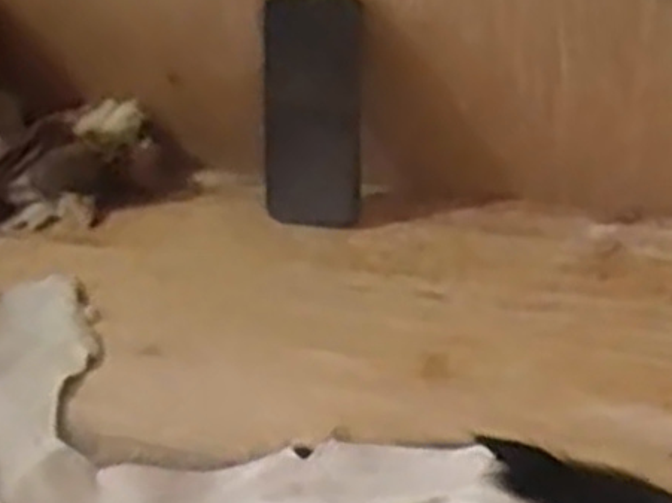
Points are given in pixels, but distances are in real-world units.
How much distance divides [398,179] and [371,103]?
0.060m

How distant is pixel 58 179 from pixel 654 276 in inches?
18.43

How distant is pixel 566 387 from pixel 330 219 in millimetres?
285

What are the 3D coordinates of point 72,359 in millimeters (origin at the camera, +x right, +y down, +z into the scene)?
(-170, 71, 766)

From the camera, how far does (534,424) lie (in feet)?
2.120

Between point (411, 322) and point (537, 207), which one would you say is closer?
point (411, 322)

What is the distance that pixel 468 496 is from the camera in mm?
585

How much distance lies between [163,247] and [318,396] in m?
0.270

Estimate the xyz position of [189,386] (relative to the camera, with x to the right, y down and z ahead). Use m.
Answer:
(-0.091, 0.085, 0.730)

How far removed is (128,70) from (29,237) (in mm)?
158

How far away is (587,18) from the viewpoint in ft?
2.537

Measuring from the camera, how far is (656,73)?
77.3cm

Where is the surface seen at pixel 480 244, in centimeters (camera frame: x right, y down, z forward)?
(10.2, -0.5, 82.0)

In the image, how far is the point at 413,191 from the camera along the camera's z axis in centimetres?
88.0

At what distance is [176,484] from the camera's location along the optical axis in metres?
0.640

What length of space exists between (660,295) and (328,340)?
0.217m

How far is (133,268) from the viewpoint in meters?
0.892

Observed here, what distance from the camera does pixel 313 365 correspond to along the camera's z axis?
2.367ft

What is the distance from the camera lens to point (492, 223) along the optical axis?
2.760 feet
